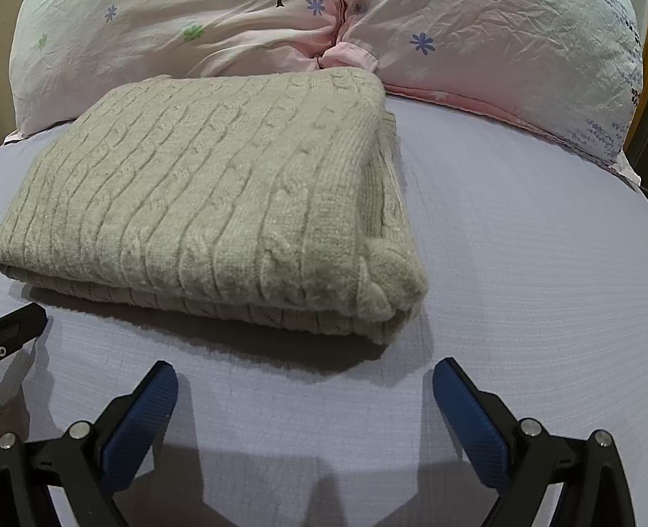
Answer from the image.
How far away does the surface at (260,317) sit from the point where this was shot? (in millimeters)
114 mm

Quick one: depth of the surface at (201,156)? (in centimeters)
12.3 cm

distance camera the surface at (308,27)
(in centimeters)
23.1 cm

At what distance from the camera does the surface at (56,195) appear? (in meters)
0.107 m

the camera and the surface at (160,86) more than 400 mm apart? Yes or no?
no

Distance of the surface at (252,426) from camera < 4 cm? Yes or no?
no

